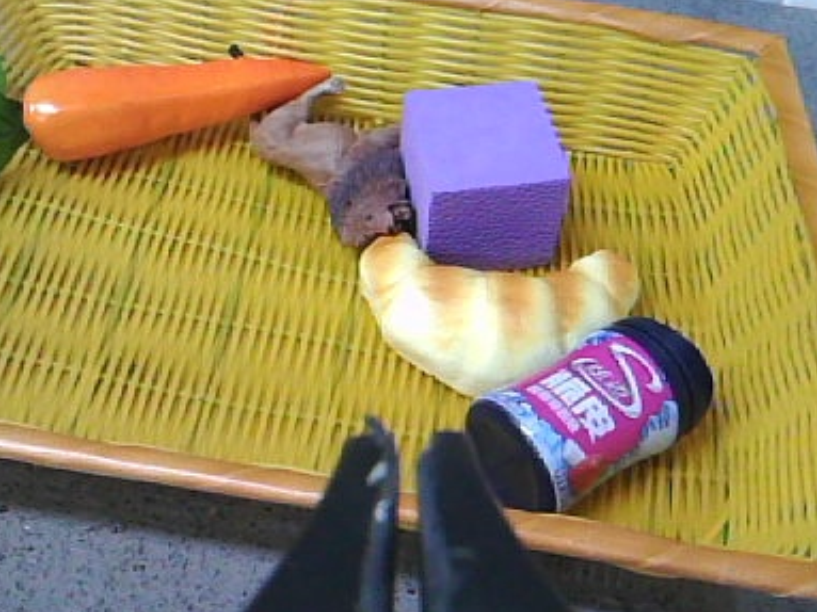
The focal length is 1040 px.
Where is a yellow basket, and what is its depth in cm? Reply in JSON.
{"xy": [146, 312], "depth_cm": 43.2}
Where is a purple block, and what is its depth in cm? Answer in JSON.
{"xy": [487, 163], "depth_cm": 42.9}
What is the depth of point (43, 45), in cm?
52.4
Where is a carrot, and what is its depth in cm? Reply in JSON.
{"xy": [84, 109], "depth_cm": 46.2}
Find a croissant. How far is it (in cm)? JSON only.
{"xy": [472, 327], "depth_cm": 39.8}
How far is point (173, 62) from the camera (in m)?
0.529
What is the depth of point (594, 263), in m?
0.433
